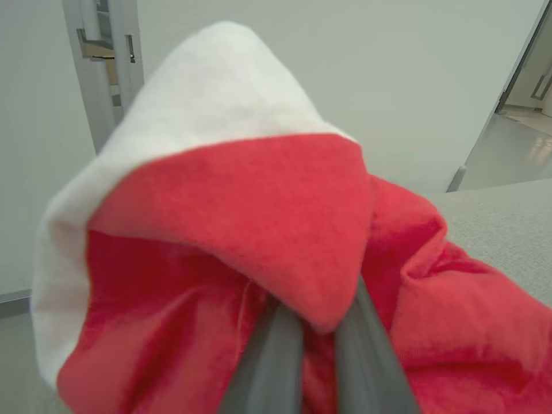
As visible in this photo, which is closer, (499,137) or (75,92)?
(75,92)

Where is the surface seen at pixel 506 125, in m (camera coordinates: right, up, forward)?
(2.365, 0.841, 2.590)

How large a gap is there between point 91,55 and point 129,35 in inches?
2.14

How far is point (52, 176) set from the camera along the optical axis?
17.42 inches

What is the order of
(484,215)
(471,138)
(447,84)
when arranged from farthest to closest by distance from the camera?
(471,138), (447,84), (484,215)

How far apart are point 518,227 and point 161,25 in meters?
0.537

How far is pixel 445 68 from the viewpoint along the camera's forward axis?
0.598 metres

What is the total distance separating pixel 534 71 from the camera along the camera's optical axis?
2916 millimetres

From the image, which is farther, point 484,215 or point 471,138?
point 471,138

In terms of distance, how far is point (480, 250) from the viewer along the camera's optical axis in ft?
0.890

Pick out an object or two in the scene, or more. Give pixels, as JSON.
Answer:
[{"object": "broad white band", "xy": [211, 87]}]

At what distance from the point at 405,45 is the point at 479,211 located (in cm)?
37.8

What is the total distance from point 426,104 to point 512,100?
12.014 ft

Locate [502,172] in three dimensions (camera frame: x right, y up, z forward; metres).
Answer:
(1.431, 0.217, 1.606)

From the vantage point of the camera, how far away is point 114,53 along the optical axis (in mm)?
387

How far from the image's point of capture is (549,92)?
314.4cm

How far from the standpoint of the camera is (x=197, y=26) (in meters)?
0.398

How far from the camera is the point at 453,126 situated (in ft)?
2.379
